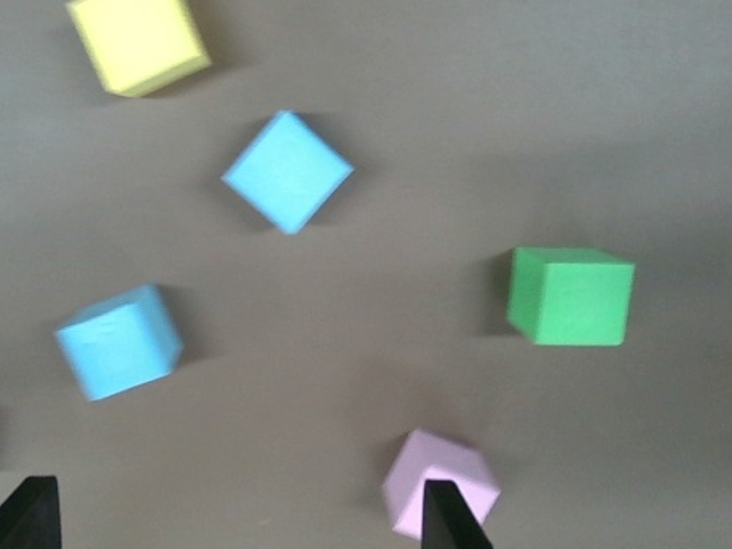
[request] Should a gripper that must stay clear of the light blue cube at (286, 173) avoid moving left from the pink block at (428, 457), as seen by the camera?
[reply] yes
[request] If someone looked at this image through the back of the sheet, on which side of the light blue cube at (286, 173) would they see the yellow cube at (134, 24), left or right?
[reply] right
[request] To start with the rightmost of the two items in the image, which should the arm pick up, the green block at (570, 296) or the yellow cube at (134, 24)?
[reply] the green block
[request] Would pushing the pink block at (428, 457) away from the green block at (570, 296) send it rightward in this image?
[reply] no
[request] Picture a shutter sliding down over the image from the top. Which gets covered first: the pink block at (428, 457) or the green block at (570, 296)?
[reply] the green block
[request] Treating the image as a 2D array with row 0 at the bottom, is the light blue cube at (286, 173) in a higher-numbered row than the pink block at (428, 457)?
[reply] yes
